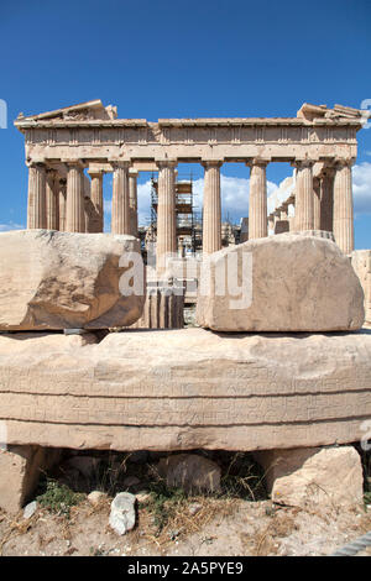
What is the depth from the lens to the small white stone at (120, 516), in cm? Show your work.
Opposite edges: (122, 492), (122, 535)
Real size across the view ≈ 29.2 cm
Apparent size = 535 − 492 = 43 px
Focal length ≈ 320 px
Depth = focal length × real size ÷ apparent size = 320 × 29.2 ÷ 43 = 217.3 cm
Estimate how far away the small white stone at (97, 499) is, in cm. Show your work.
Opposite edges: (86, 497), (106, 497)
Real size across the view ≈ 14.1 cm
Apparent size = 106 − 86 = 20 px
Depth = focal length × real size ÷ apparent size = 320 × 14.1 ÷ 20 = 225.6 cm
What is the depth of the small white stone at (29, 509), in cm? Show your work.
Opposite edges: (36, 501), (24, 519)
Real size across the view ≈ 15.3 cm
Apparent size = √((36 − 24)² + (519 − 501)²) = 22 px
Depth = focal length × real size ÷ apparent size = 320 × 15.3 ÷ 22 = 222.5 cm
